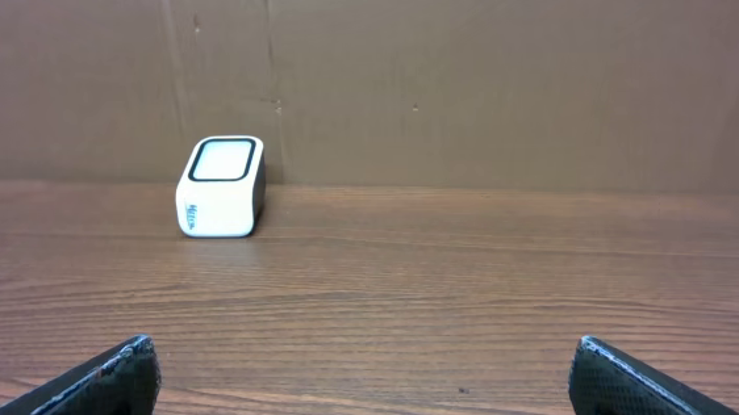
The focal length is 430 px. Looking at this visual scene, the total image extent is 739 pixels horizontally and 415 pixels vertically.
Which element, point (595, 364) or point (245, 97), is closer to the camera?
point (595, 364)

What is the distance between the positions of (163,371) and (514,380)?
263 millimetres

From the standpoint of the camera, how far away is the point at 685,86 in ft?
1.813

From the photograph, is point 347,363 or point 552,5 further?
point 552,5

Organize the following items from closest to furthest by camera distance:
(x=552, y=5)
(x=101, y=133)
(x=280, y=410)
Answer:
(x=280, y=410) → (x=552, y=5) → (x=101, y=133)

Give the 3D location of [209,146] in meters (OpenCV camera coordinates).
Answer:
(-0.204, -0.078, 0.539)

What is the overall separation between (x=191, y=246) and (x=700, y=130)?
67.4cm

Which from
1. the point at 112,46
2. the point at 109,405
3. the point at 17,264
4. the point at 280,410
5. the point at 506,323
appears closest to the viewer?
the point at 109,405

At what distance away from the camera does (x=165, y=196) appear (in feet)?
2.010

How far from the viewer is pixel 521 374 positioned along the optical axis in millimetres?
318

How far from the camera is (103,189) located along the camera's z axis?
63.5cm

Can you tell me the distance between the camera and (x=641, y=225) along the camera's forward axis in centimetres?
52.4

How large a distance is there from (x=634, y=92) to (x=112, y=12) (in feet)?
2.303

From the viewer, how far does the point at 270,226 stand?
527mm

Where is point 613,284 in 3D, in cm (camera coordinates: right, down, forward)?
(23.7, 7.5, 41.7)

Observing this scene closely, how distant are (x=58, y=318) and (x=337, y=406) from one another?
27.2cm

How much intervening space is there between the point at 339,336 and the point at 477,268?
167mm

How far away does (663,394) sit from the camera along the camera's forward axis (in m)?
0.068

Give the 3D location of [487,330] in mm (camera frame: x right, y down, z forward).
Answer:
(99, 103, 361)

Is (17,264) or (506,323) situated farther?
(17,264)

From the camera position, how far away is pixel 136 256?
18.37 inches

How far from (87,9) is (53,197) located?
0.889 ft

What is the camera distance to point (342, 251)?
47.5 cm
